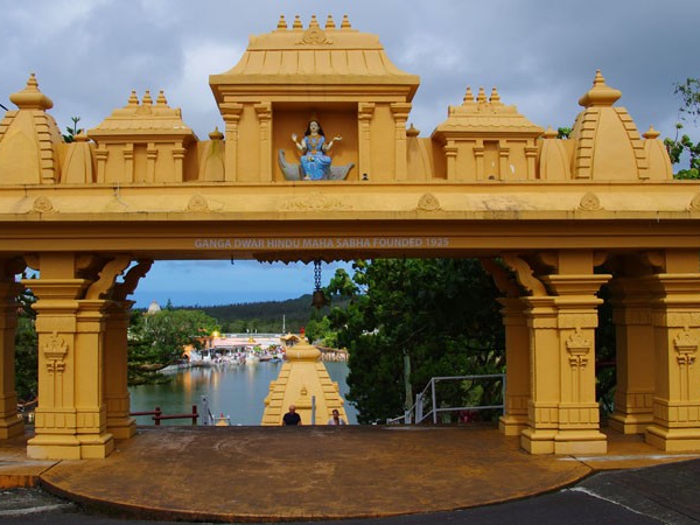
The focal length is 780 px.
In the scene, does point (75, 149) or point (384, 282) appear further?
point (384, 282)

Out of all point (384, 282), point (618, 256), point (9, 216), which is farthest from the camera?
point (384, 282)

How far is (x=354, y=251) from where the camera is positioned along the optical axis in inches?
357

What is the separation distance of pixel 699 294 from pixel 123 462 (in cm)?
663

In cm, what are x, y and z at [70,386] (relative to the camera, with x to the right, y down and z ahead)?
(-308, 137, 855)

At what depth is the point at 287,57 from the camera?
32.0 feet

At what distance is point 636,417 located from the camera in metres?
9.73

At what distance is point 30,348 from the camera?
21.2 m

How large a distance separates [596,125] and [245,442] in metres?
5.71

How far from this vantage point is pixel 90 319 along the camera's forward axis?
8.66 metres

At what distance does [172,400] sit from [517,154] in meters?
47.2

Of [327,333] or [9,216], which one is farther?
[327,333]

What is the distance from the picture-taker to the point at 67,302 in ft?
28.0

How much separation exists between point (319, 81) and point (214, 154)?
5.25ft

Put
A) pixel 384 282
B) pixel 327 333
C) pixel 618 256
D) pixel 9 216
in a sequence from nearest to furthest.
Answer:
pixel 9 216, pixel 618 256, pixel 384 282, pixel 327 333

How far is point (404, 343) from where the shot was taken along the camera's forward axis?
16.8m

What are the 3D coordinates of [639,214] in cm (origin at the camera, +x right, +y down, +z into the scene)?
(309, -52, 848)

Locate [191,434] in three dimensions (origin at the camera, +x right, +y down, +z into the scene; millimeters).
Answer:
(-2058, 2240, 10131)

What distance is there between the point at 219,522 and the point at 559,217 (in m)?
4.69

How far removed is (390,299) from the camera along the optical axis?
17.2m

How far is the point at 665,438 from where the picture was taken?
8678 mm

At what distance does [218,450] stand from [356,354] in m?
10.3
